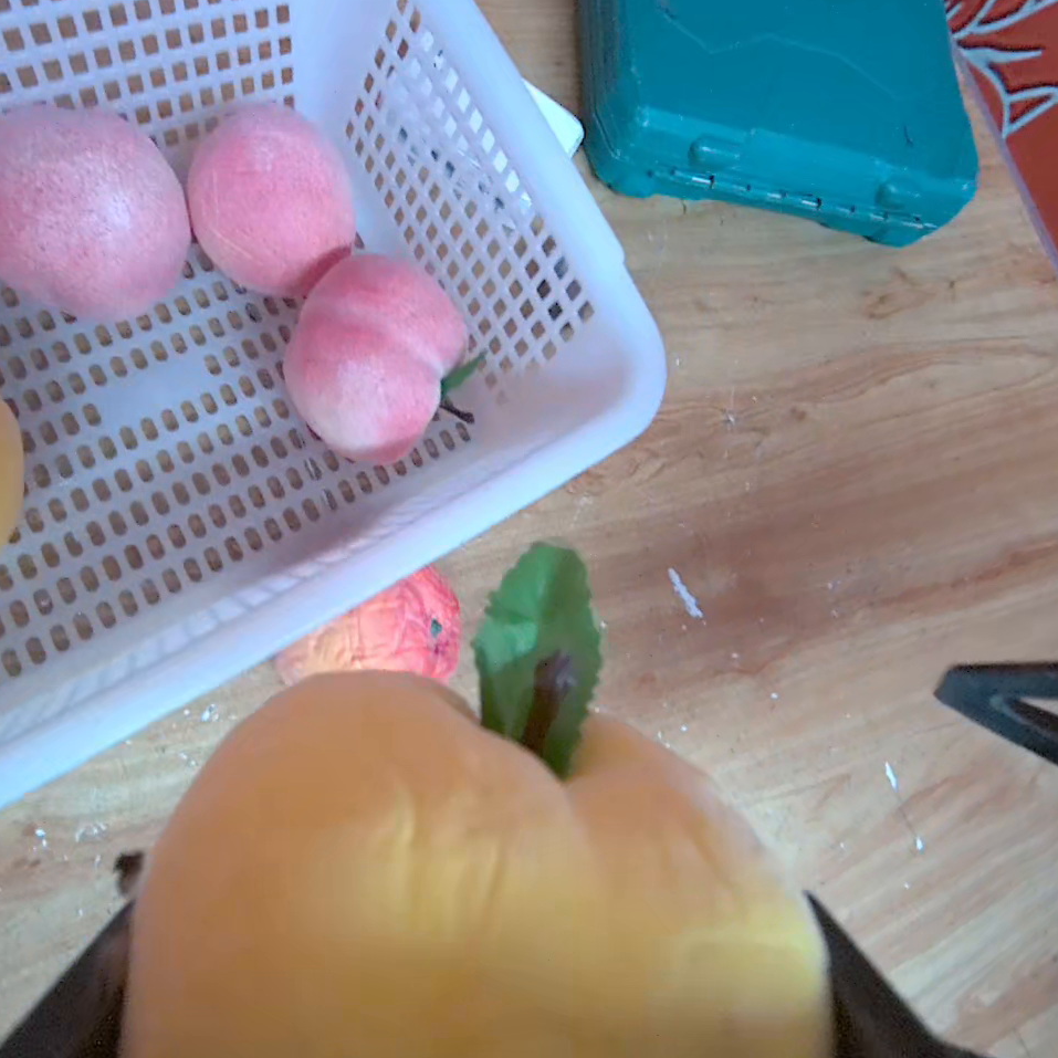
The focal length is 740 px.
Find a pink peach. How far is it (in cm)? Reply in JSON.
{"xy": [272, 216], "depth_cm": 31.0}
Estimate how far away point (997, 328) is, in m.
0.497
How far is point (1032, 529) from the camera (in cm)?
45.8
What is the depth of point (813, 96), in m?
0.430
